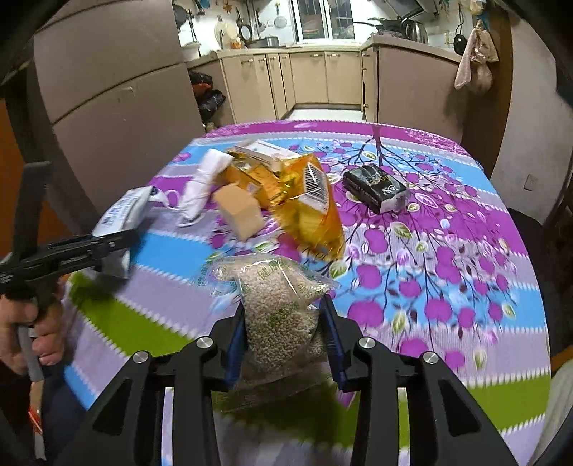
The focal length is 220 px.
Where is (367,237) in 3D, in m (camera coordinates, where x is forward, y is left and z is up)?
(0.191, -0.074, 0.007)

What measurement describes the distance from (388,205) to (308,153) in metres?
0.165

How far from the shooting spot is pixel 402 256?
172 millimetres

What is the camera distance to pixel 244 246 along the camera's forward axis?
203 millimetres

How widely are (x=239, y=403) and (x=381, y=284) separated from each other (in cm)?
13.3

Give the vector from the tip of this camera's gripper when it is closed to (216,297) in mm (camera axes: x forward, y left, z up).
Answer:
(41, 58, -7)

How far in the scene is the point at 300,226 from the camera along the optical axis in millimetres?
178

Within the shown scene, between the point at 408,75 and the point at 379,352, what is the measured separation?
1.192m

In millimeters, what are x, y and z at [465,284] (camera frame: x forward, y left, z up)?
(141, -156, -34)

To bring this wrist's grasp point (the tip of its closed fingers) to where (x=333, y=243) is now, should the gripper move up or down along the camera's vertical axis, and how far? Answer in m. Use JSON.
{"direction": "up", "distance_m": 0.037}

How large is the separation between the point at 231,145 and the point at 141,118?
436 mm

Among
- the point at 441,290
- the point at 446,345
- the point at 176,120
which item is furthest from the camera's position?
the point at 176,120

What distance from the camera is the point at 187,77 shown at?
616 millimetres

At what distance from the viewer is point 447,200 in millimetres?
209

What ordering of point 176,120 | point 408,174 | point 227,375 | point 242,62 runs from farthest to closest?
point 242,62
point 176,120
point 408,174
point 227,375

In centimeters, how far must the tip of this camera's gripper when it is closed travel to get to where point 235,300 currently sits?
5.6

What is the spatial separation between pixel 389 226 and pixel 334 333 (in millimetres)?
150

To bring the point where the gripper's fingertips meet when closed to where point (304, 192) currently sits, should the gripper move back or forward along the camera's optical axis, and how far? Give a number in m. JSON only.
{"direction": "forward", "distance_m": 0.044}

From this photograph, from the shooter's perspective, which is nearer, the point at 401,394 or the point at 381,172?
the point at 401,394

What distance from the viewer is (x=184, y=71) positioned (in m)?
0.589

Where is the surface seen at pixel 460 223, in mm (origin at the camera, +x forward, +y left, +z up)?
(185, -191, 24)

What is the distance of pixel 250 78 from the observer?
1.176m

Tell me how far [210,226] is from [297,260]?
0.107 m

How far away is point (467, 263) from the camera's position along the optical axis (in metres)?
0.153

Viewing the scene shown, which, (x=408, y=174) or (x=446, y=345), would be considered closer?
(x=446, y=345)

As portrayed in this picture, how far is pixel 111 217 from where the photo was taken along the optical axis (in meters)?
0.193

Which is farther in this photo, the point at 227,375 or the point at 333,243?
the point at 333,243
